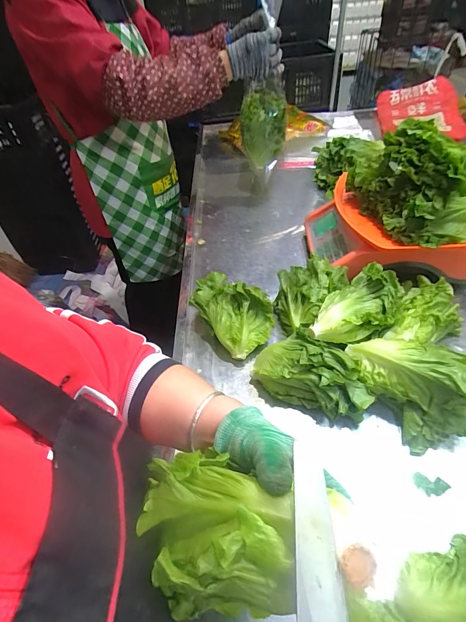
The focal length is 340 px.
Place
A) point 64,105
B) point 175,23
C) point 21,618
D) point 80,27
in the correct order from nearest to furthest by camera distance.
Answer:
point 21,618, point 80,27, point 64,105, point 175,23

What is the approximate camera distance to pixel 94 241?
206.2 cm

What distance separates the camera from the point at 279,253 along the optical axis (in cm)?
80.5

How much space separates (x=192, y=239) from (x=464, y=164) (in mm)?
551

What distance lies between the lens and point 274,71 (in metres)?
0.792

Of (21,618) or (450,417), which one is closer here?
(21,618)

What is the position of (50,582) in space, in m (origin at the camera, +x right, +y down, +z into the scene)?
(-0.094, 0.139, 0.173)

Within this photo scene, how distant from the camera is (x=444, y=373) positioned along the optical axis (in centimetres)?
42.8

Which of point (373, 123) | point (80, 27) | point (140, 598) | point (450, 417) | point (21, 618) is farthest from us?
point (373, 123)

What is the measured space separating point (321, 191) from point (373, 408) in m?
0.717

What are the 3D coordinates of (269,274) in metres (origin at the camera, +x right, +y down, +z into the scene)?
(0.081, -0.081, 0.743)

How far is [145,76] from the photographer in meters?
0.707

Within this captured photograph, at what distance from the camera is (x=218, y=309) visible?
23.04 inches

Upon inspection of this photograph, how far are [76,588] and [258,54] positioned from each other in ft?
2.962

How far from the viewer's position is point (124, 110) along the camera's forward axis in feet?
2.489

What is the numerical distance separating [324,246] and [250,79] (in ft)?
1.403

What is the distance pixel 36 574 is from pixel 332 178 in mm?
1041

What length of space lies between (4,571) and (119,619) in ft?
0.225

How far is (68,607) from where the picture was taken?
0.174 meters

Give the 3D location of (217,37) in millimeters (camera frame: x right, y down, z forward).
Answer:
(-45, -775, 959)

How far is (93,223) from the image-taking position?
3.574ft

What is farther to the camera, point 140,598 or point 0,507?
point 140,598

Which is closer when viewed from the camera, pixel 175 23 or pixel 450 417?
pixel 450 417
